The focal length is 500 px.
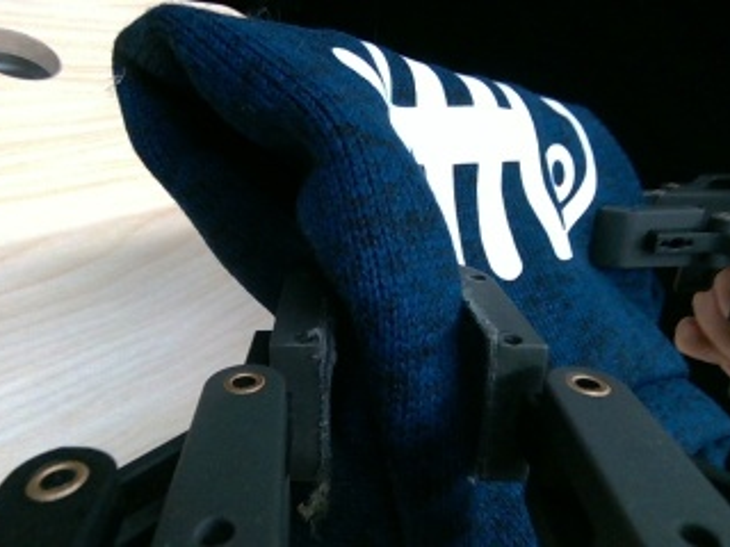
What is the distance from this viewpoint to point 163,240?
10.92 inches

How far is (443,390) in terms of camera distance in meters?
0.083

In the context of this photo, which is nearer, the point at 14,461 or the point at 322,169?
the point at 322,169

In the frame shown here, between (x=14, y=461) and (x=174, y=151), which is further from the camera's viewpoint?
(x=14, y=461)

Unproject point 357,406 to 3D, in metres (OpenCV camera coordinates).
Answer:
(-0.002, 0.024, 0.089)

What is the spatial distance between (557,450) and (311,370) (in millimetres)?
35

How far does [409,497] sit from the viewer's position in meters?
0.084

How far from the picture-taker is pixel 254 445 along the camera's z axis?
5.7cm

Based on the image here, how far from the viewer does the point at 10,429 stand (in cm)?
18.4

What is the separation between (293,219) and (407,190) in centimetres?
2.7

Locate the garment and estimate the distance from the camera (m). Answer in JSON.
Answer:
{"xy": [407, 229], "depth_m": 0.081}

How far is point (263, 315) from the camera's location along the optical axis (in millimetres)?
284

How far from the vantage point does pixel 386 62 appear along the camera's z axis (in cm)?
11.1

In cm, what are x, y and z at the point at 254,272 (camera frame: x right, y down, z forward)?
(-2.4, 0.0, 10.7)

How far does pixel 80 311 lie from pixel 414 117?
19.1cm

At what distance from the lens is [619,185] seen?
215mm

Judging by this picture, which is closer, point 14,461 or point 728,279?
point 14,461
